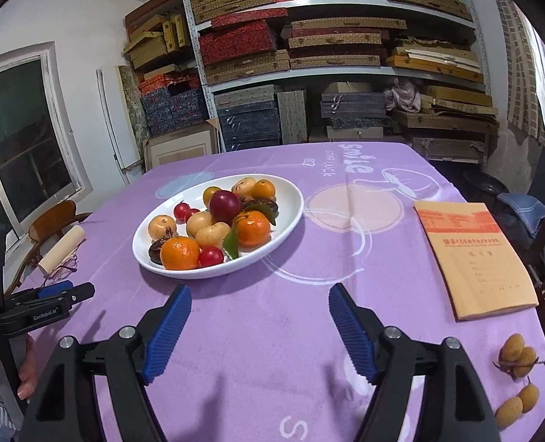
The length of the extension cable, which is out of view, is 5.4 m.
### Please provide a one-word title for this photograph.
Fruit

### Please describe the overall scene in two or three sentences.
A white oval dish of assorted fruit rests on a purple table with pale markings, and an orange-tan flat item lies toward the right side of the table. Black gripper fingers extend into view from the bottom, and a black device on a stand is visible at the left. Behind the table, shelves hold stacks of boxes and cases beside a white wall with a window.

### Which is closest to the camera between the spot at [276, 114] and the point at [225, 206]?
The point at [225, 206] is closer to the camera.

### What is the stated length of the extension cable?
5.4 m

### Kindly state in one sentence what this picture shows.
The picture shows a white dish of colourful fruit on a purple table, with black gripper fingers in the foreground and crowded shelves in the background.

